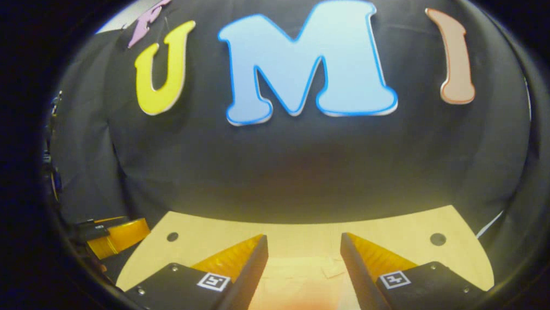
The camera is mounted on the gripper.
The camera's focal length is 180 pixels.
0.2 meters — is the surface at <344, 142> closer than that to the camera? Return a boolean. False
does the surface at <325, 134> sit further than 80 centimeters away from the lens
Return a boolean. False
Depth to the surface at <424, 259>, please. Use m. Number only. 0.248
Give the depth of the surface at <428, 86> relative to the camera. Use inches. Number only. 9.9
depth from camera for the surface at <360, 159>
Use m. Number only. 0.372
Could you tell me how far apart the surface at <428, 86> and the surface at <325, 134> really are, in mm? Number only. 286
